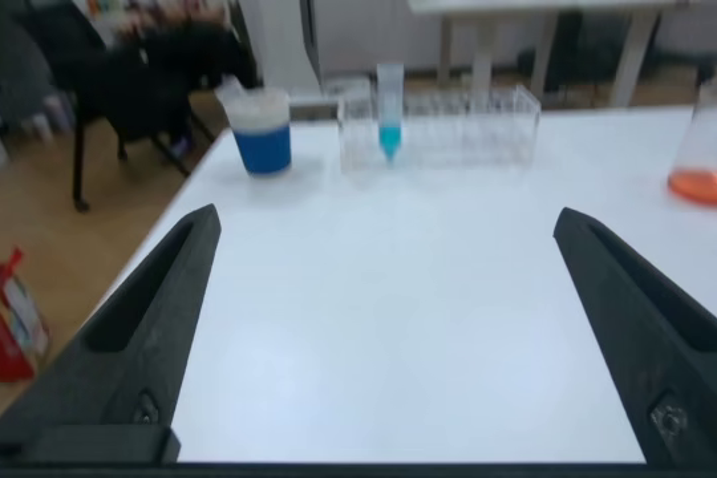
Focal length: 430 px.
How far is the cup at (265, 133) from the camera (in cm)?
54.6
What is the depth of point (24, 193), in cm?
214.9
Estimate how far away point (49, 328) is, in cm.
135.5
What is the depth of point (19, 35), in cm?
259.7
